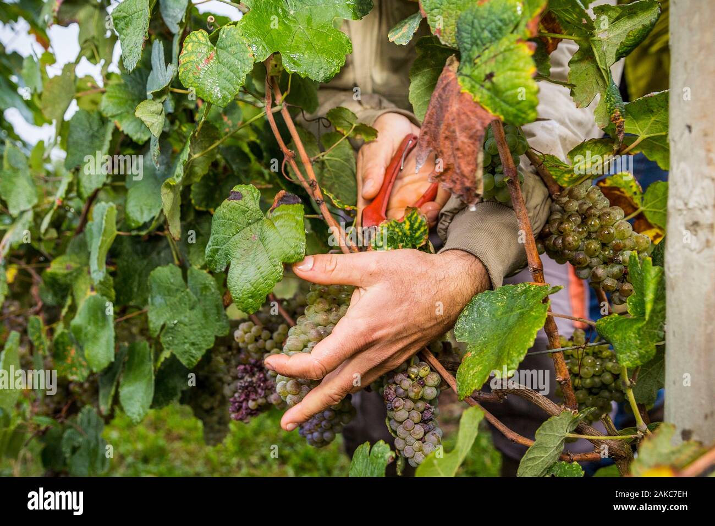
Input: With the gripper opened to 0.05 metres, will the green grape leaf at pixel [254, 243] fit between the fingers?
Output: No
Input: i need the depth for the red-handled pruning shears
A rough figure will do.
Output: Close to 0.70 metres.
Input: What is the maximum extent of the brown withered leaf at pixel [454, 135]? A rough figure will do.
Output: About 0.09 metres, I think.
